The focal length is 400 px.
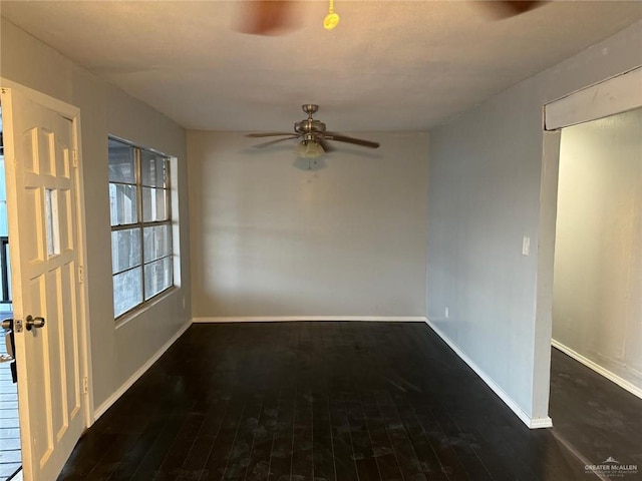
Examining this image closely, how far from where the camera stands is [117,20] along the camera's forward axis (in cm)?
190

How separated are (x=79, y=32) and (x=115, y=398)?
2.47 metres

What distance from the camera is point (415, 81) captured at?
2.86 m

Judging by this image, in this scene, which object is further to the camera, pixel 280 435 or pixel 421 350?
pixel 421 350

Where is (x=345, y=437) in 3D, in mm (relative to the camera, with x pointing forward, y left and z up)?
(2572, -157, -1261)

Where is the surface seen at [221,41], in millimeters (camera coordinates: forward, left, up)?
(2131, 529, 1055)

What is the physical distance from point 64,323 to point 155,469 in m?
0.98

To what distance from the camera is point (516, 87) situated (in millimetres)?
2918

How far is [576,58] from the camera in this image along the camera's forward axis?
7.55 feet

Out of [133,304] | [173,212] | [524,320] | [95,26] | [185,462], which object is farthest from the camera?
[173,212]

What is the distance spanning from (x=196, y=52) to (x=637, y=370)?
13.0 feet

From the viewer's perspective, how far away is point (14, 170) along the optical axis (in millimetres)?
1829

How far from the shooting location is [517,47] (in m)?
2.21

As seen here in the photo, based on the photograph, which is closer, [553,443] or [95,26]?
[95,26]

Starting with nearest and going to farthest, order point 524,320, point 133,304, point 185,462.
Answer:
point 185,462, point 524,320, point 133,304

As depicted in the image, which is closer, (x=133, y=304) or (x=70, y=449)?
(x=70, y=449)

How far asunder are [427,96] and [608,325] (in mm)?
2511

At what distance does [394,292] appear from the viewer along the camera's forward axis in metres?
5.22

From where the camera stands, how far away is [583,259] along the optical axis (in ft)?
12.4

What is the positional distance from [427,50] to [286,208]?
10.2 ft

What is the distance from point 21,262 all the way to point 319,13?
1.79 metres

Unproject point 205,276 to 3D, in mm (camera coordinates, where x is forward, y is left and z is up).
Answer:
(5129, 1478, -454)

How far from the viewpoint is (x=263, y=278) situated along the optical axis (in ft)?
16.9
